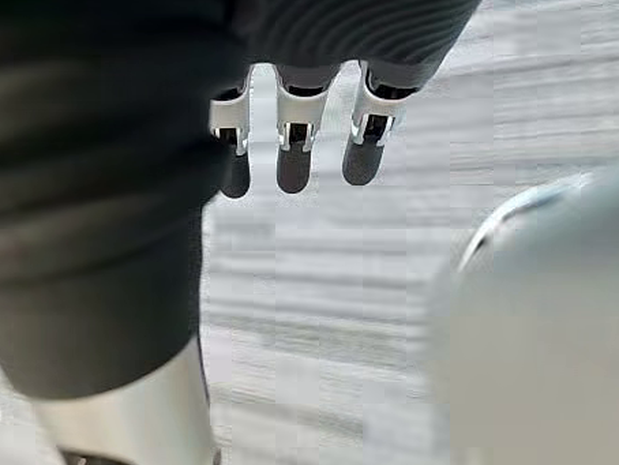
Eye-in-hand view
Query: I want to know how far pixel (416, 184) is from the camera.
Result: 63.3 cm or so.
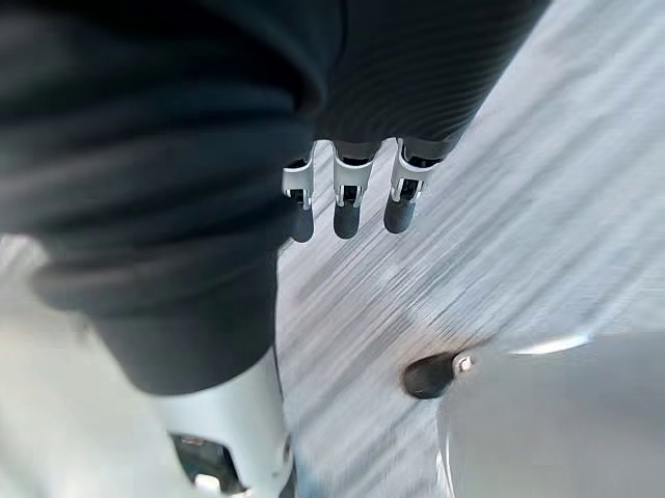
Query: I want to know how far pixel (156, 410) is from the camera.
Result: 7.2 cm or so.
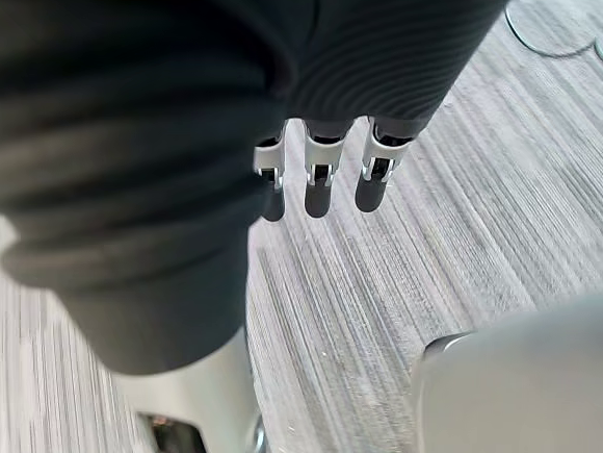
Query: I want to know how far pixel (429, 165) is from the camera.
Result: 62.2 cm or so.
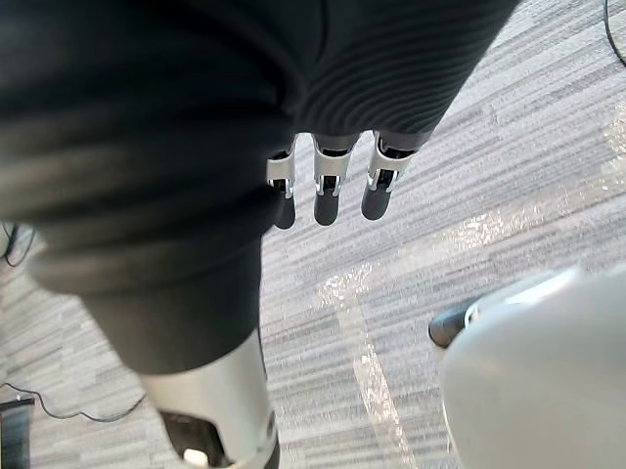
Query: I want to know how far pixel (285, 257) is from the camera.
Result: 69.2 cm or so.
